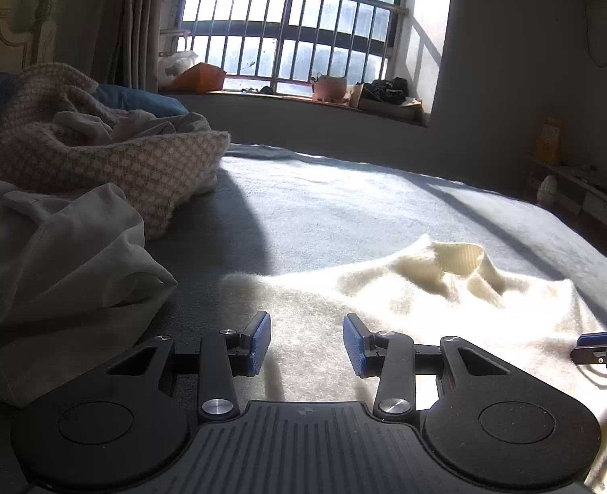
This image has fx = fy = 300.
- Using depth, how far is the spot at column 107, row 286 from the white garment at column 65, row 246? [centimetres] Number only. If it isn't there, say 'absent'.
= 4.7
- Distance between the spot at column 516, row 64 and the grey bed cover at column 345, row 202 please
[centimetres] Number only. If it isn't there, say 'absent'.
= 157.9
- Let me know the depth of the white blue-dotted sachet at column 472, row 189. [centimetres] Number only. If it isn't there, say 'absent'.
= absent
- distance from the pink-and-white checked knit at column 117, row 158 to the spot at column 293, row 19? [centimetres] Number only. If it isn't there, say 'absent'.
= 208.7
